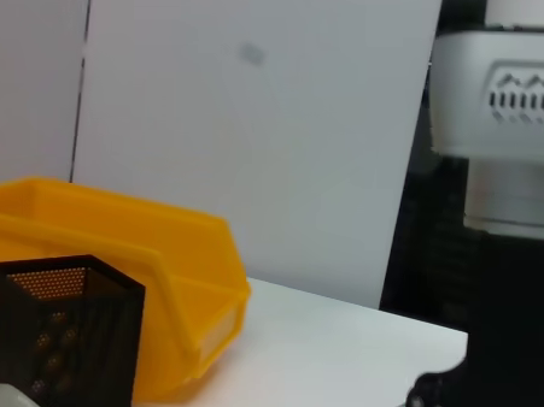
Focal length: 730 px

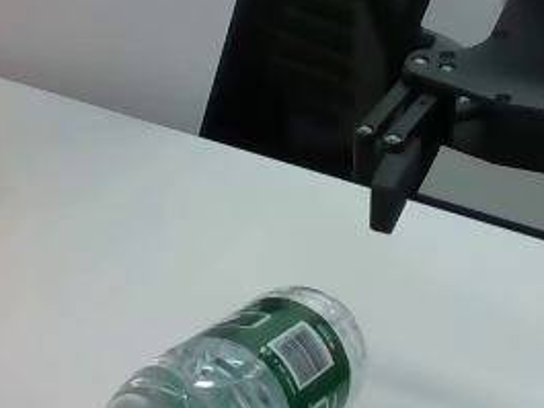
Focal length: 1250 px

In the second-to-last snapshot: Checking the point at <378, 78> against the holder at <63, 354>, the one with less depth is the holder at <63, 354>.
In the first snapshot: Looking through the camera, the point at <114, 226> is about 643 millimeters away.
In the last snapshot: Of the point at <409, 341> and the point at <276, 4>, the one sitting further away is the point at <276, 4>.
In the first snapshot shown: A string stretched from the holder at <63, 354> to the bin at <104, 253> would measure 96 millimeters.
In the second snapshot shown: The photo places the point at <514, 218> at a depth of 2691 millimeters.
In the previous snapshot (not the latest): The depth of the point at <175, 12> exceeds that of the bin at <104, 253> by 338 millimeters.
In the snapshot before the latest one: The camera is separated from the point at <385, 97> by 832 millimeters.
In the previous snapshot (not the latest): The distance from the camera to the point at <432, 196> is 1753 millimeters.
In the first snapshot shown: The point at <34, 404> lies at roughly 411 millimeters from the camera.
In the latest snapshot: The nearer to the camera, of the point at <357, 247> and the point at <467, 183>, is the point at <357, 247>.
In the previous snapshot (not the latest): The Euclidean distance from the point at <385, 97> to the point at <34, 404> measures 547 millimeters.
